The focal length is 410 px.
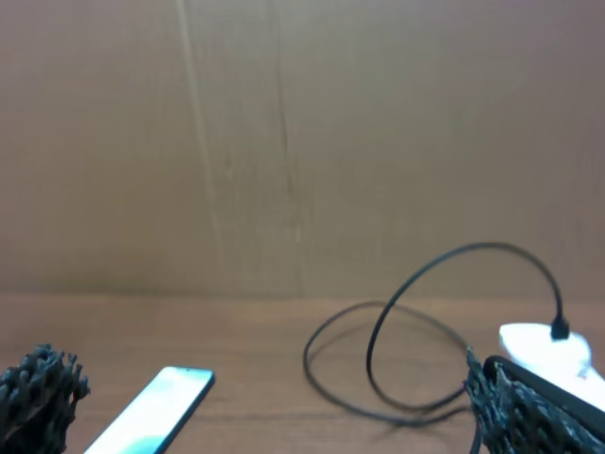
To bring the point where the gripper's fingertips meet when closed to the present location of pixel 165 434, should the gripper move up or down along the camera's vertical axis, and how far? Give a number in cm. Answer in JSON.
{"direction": "down", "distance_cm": 17.0}

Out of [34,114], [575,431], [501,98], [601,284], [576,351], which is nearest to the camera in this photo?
[575,431]

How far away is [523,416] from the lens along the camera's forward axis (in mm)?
81

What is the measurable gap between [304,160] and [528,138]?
29.7cm

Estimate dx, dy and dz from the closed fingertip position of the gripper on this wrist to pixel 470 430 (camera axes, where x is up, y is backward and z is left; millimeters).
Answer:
(-150, -281, -157)

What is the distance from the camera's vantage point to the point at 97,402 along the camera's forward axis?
1.520 ft

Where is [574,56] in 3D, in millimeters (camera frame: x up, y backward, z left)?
(203, -497, -321)

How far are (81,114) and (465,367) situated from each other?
2.272 feet

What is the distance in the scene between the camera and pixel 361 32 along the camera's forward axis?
1.769 feet

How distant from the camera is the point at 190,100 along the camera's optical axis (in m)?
0.62

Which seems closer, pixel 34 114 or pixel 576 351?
pixel 576 351

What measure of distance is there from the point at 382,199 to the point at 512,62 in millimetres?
234

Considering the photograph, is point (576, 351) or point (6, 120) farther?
point (6, 120)

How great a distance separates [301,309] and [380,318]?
0.14 meters

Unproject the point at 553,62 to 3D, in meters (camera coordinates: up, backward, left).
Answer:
(0.198, -0.503, -0.302)

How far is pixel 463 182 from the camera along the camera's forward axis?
22.42 inches

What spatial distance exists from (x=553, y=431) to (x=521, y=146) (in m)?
0.54

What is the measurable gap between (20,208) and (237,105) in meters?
0.51

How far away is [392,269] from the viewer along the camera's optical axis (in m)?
0.63

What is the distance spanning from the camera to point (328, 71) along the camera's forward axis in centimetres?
56.3

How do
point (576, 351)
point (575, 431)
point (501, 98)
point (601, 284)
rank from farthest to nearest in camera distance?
point (601, 284)
point (501, 98)
point (576, 351)
point (575, 431)

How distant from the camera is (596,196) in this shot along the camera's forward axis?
53.8 centimetres

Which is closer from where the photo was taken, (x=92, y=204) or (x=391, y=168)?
(x=391, y=168)

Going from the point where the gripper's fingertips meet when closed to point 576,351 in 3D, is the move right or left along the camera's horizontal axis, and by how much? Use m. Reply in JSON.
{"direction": "right", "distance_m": 0.258}

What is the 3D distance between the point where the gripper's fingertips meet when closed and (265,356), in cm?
45.0

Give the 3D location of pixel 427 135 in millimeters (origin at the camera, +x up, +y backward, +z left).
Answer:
(123, -561, -169)

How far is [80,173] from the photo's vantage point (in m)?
0.71
